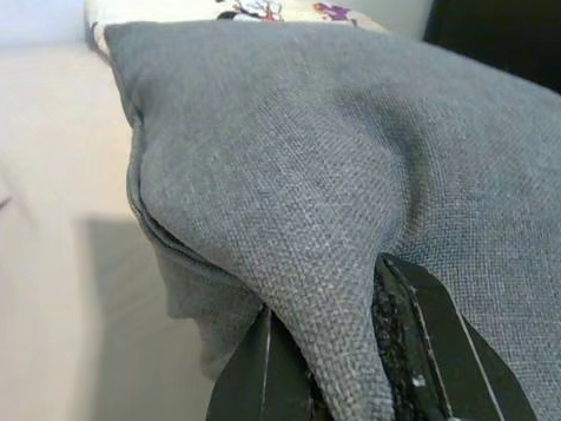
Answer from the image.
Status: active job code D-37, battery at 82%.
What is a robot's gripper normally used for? Grasping and holding objects
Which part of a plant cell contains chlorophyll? The chloroplast
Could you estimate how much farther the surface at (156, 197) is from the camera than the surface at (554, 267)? 2.6 cm
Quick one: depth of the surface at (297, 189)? 9.4 cm
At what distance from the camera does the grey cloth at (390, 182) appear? 10.7 cm
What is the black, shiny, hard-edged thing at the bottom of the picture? The gripper's fingers
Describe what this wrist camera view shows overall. A piece of grey woven fabric fills most of the view, draped over or held by a dark gripper at the bottom. Beneath it is a pale, plain surface, and something cream-coloured with a colourful cartoon-like print is partly visible at the top.
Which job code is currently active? D-37
